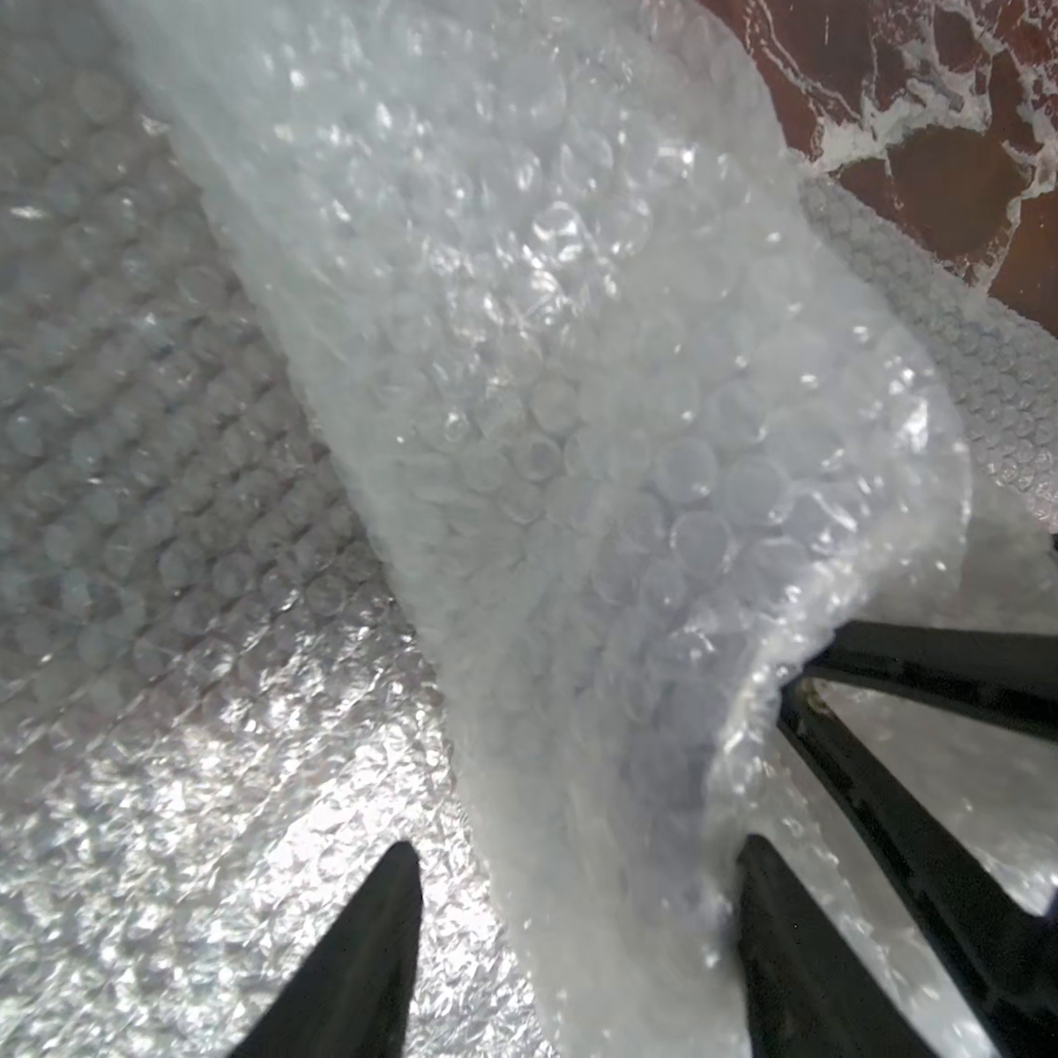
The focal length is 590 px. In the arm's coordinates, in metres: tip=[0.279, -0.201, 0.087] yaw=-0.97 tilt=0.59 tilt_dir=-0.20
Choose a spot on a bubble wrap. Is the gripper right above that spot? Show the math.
Bubble wrap: at (90, 718)
Where the gripper would land: (459, 712)
Error right in the picture ≈ -0.079 m
Error up in the picture ≈ 0.010 m
Picture right, in the arm's axes = (cos(yaw), sin(yaw)) = (cos(-0.97), sin(-0.97)) = (0.565, -0.825)
Picture up, in the arm's axes = (-sin(yaw), cos(yaw)) = (0.825, 0.565)
Move = error right × picture right + error up × picture up = -0.079 × (0.565, -0.825) + 0.010 × (0.825, 0.565) = (-0.036, 0.071) m
Goal = tip + move = (0.279, -0.201) + (-0.036, 0.071) = (0.243, -0.130) m
Length of the move = √((-0.036)² + 0.071²) = 0.080 m
Lined up (within 0.02 m)? 0.080 ≥ 0.02, so no
